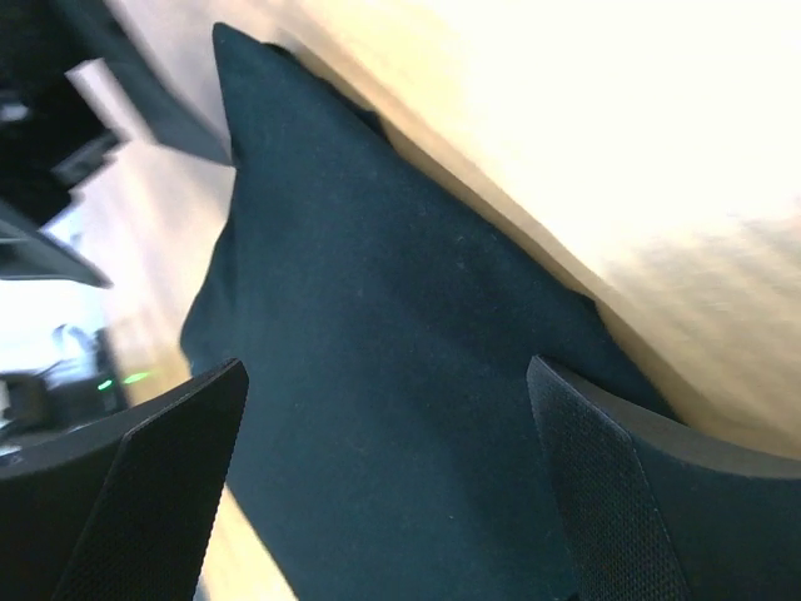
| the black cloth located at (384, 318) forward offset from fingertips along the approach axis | 1.7 inches |
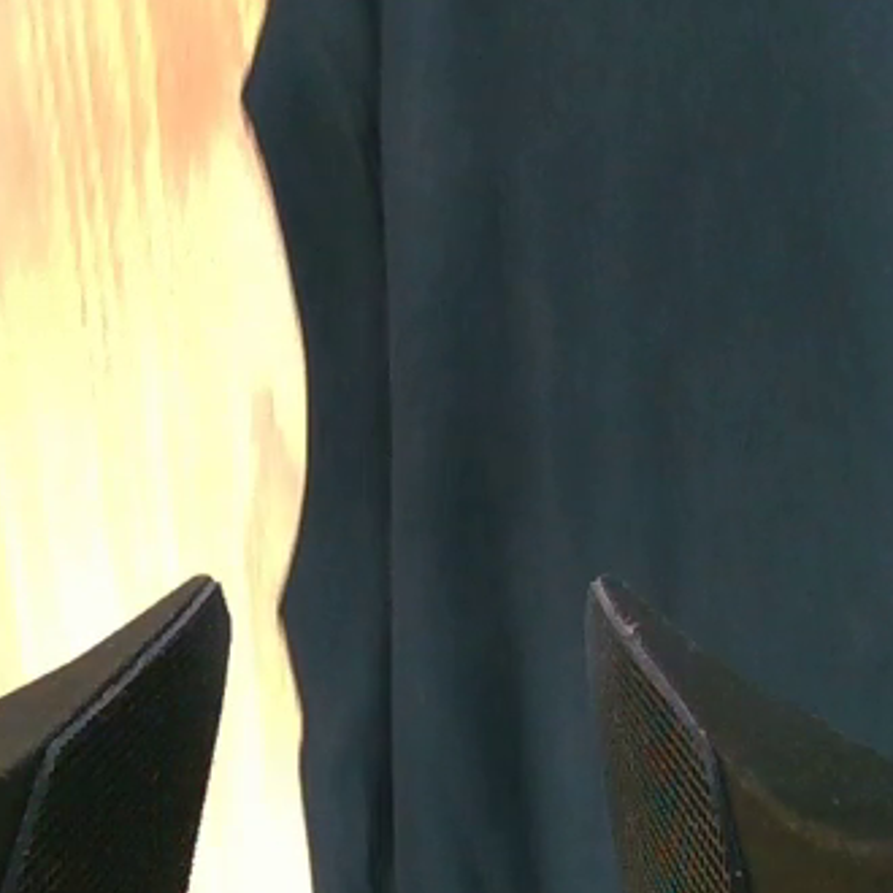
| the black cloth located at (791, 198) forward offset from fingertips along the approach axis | 4.0 inches |
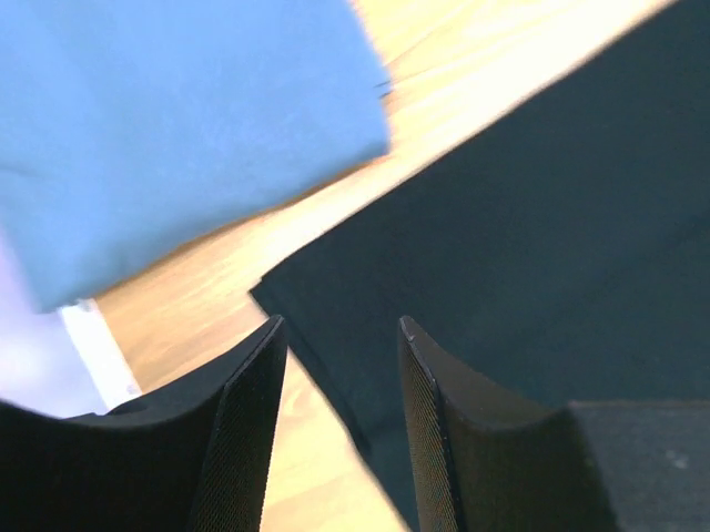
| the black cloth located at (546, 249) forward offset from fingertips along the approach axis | 4.4 inches |
